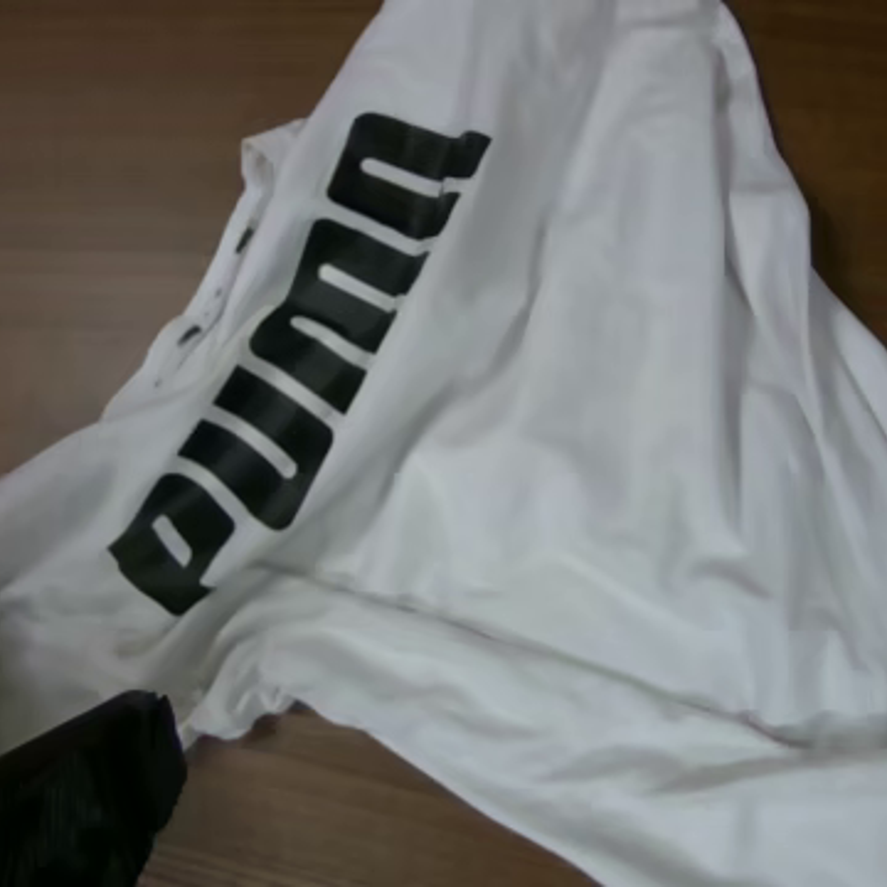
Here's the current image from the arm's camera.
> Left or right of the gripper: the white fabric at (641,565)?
right
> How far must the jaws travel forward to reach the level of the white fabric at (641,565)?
22.0 cm
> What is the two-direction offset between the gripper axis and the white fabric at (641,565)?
right: 4.0 cm / down: 12.1 cm
